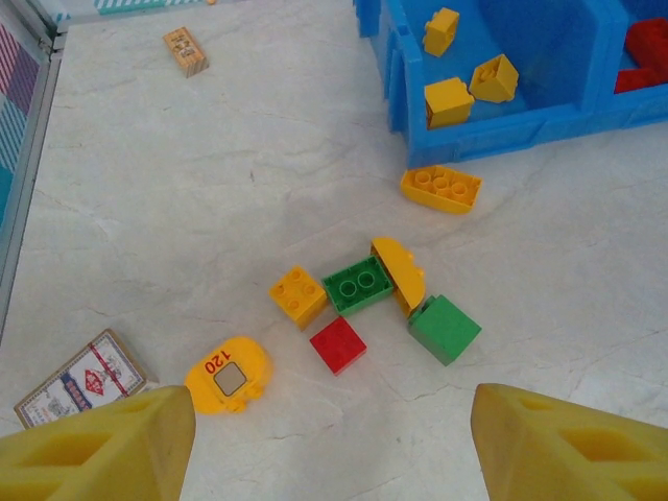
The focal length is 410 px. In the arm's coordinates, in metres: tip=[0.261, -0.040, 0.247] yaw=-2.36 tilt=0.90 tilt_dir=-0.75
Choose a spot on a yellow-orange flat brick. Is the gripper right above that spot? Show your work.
Yellow-orange flat brick: pixel (440, 188)
Spot straight below the gripper: (346, 435)
Offset right in the picture ≈ 0.087 m
Offset up in the picture ≈ 0.191 m
Picture right, in the arm's axes = (cos(yaw), sin(yaw)) = (cos(-2.36), sin(-2.36)) = (-0.710, -0.704)
Picture up, in the arm's axes = (-sin(yaw), cos(yaw)) = (0.704, -0.710)
Move = offset right × picture right + offset up × picture up = 0.087 × (-0.710, -0.704) + 0.191 × (0.704, -0.710) = (0.073, -0.197) m
New position = tip + move = (0.261, -0.040) + (0.073, -0.197) = (0.334, -0.237) m
Length of the move = √(0.073² + (-0.197)²) = 0.210 m
Lined up (within 0.02 m)? 0.210 ≥ 0.02, so no
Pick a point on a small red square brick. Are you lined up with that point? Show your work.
Small red square brick: pixel (339, 346)
Spot straight below the gripper: (346, 435)
Offset right in the picture ≈ -0.002 m
Offset up in the picture ≈ 0.062 m
Picture right, in the arm's axes = (cos(yaw), sin(yaw)) = (cos(-2.36), sin(-2.36)) = (-0.710, -0.704)
Picture up, in the arm's axes = (-sin(yaw), cos(yaw)) = (0.704, -0.710)
Move = offset right × picture right + offset up × picture up = -0.002 × (-0.710, -0.704) + 0.062 × (0.704, -0.710) = (0.045, -0.043) m
New position = tip + move = (0.261, -0.040) + (0.045, -0.043) = (0.306, -0.083) m
Length of the move = √(0.045² + (-0.043)²) = 0.062 m
Lined up (within 0.02 m)? 0.062 ≥ 0.02, so no
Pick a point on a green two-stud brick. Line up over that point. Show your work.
Green two-stud brick: pixel (357, 285)
Spot straight below the gripper: (346, 435)
Offset right in the picture ≈ 0.013 m
Offset up in the picture ≈ 0.110 m
Picture right, in the arm's axes = (cos(yaw), sin(yaw)) = (cos(-2.36), sin(-2.36)) = (-0.710, -0.704)
Picture up, in the arm's axes = (-sin(yaw), cos(yaw)) = (0.704, -0.710)
Move = offset right × picture right + offset up × picture up = 0.013 × (-0.710, -0.704) + 0.110 × (0.704, -0.710) = (0.068, -0.087) m
New position = tip + move = (0.261, -0.040) + (0.068, -0.087) = (0.329, -0.127) m
Length of the move = √(0.068² + (-0.087)²) = 0.110 m
Lined up before the move (within 0.02 m)? 0.110 ≥ 0.02, so no
